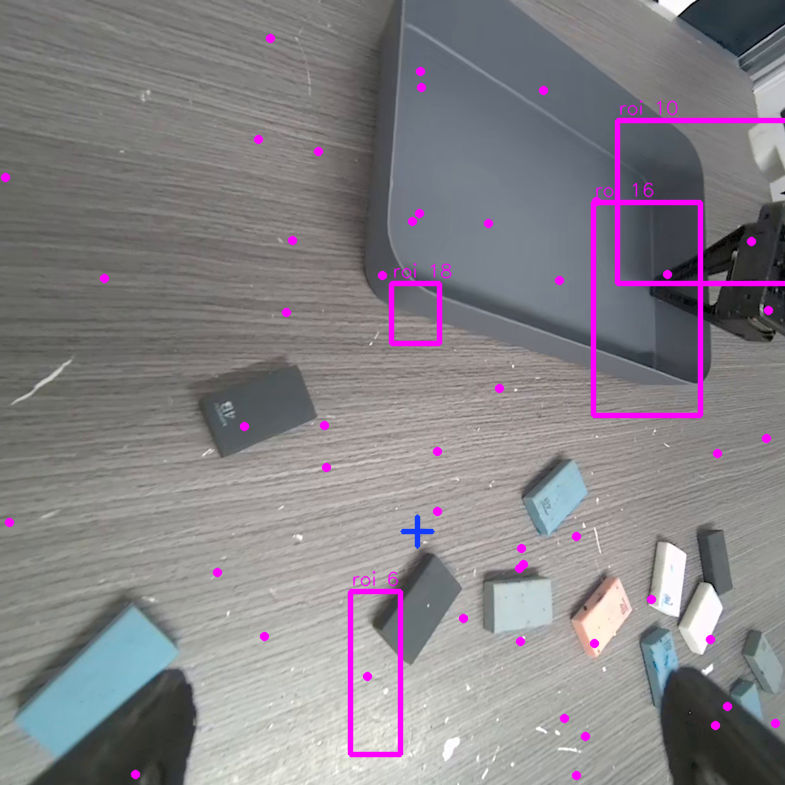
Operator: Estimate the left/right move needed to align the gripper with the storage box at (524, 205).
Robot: Right: 7.2 centimetres.
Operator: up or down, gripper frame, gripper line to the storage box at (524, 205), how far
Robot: Up: 6.1 centimetres.
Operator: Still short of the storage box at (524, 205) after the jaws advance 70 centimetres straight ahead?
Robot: No.
